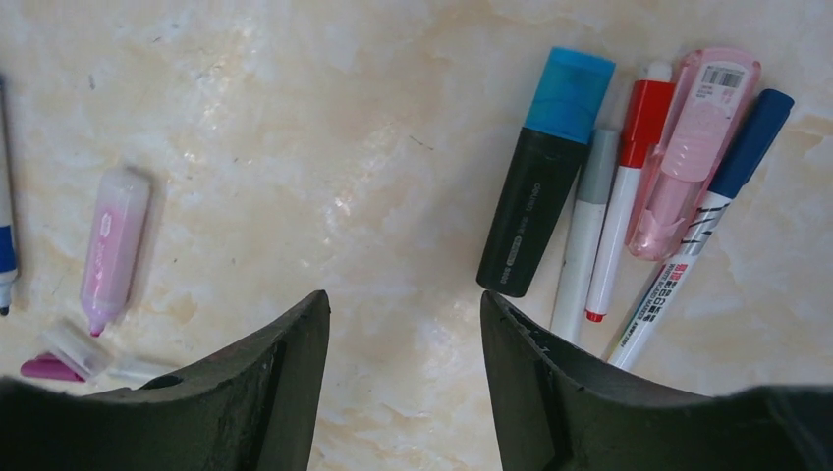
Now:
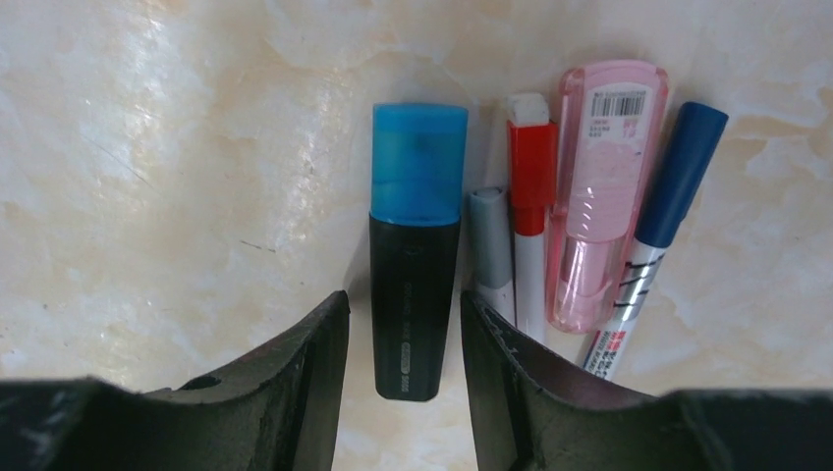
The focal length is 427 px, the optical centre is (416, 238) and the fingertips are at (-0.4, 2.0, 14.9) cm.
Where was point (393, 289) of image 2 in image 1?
[522, 188]
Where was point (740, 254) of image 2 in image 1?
[788, 227]
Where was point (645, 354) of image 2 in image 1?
[699, 300]
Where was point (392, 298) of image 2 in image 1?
[518, 196]
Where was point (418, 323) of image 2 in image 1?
[532, 223]
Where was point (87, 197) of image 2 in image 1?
[310, 78]
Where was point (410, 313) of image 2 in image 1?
[531, 210]
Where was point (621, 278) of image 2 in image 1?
[691, 220]
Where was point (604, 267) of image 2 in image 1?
[682, 204]
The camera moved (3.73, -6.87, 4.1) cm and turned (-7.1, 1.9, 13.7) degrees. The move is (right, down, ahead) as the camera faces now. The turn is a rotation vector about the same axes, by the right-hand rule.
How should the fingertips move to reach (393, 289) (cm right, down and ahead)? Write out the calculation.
Same point in image 1: (522, 188)
Lens distortion: small
With the camera's turn undone = (522, 188) rotated by (7.1, -1.9, -13.7) degrees = (488, 112)
Disparity in y = 112 - 289 = -177 px
Pixels from centre = 112 - 238 = -126 px
Depth = (focal length * move down - pixels from centre * move ahead) / disparity = (427 * (-6.87) - (-126) * 4.1) / (-177) = (-2933.49 - (-516.6)) / (-177) = -2416.89 / (-177) = 13.7 cm
Right of the camera = (x - centre x) * depth / focal length = (393 - 416) * 13.7 / 427 = -0.7 cm
Down from the camera = (y - centre y) * depth / focal length = (289 - 238) * 13.7 / 427 = 1.6 cm
Offset = (right, down, depth) - fingertips = (-0.7, 1.6, 13.7) - (-0.4, 2.0, 14.9) = (-0.3, -0.4, -1.2) cm
Is that point where the fingertips would close? maybe
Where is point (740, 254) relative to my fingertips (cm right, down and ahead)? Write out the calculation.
Same point in image 1: (788, 227)
Lens distortion: small
With the camera's turn undone = (788, 227) rotated by (7.1, -1.9, -13.7) degrees = (753, 89)
Disparity in y = 89 - 254 = -165 px
Pixels from centre = 89 - 238 = -149 px
Depth = (focal length * move down - pixels from centre * move ahead) / disparity = (427 * (-6.87) - (-149) * 4.1) / (-165) = (-2933.49 - (-610.9)) / (-165) = -2322.59 / (-165) = 14.1 cm
Right of the camera: about 10.9 cm
Down from the camera: about 0.5 cm
Offset = (right, down, depth) - fingertips = (10.9, 0.5, 14.1) - (-0.4, 2.0, 14.9) = (11.3, -1.5, -0.8) cm
Is that point where the fingertips would close? no
